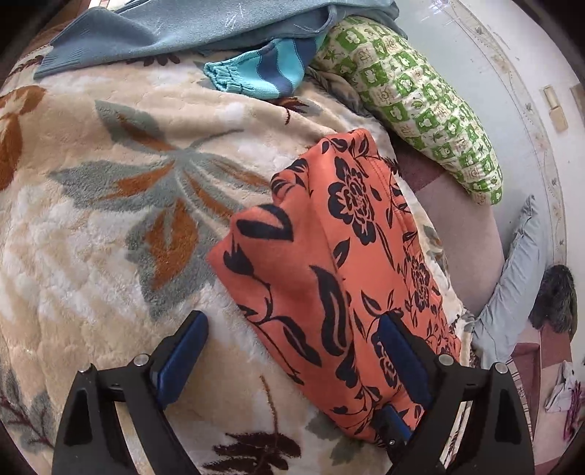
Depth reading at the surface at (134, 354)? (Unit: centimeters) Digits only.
8.0
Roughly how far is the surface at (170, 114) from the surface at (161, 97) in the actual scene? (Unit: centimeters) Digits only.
3.2
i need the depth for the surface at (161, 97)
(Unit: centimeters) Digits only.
13.0
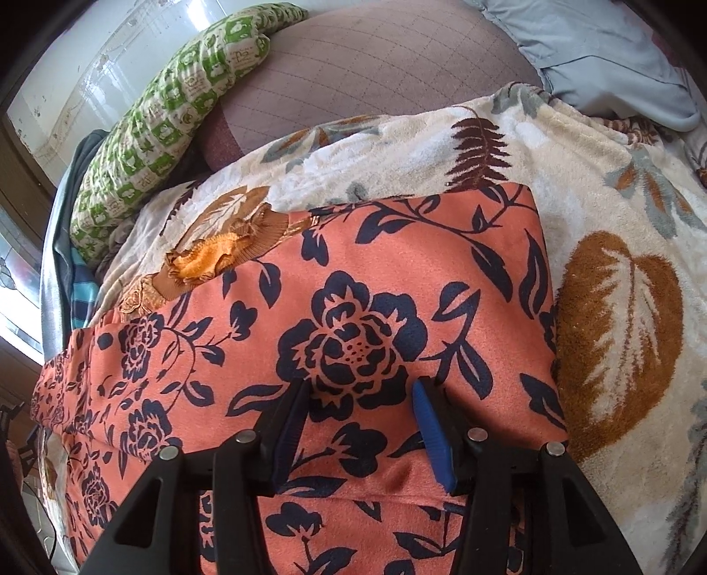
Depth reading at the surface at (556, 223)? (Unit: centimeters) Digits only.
14.2
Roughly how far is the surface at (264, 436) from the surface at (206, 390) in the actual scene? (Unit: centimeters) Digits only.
8.2
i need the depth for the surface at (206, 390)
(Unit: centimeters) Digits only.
13.4
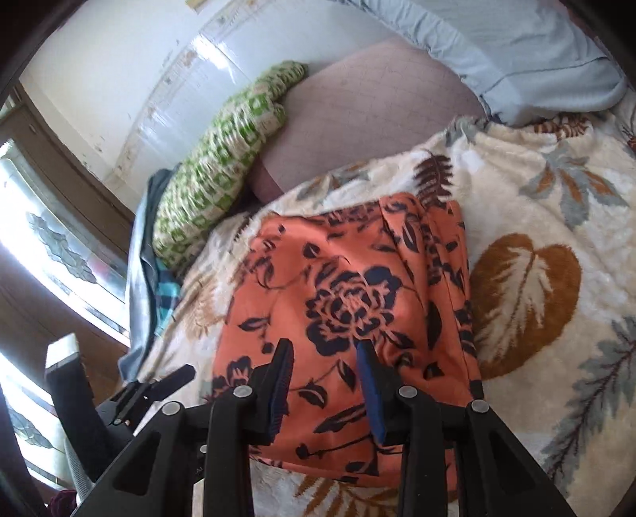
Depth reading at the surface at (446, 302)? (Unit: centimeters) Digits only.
14.6
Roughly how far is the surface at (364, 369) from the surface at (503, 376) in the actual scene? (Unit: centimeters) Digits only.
11.9
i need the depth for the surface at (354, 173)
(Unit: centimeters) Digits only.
37.8
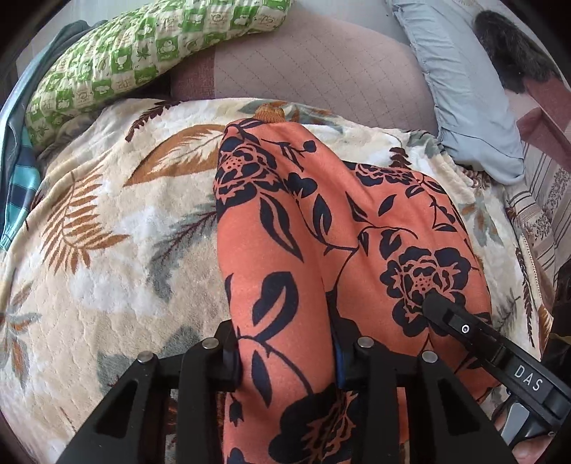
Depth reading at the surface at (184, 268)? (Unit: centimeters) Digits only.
17.2
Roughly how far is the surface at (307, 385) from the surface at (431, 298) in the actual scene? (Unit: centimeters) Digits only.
10.7
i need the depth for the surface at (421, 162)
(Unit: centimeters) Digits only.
30.2
